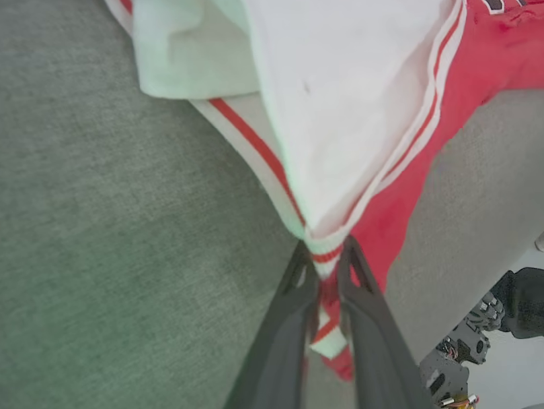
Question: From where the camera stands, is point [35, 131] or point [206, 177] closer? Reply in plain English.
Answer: Point [35, 131] is in front.

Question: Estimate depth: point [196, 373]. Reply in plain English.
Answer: Maybe 14.1 cm.

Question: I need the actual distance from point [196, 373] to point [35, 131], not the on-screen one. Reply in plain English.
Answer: Close to 10.4 cm.

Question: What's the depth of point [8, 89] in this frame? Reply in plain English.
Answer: The camera is 11.3 cm from point [8, 89].

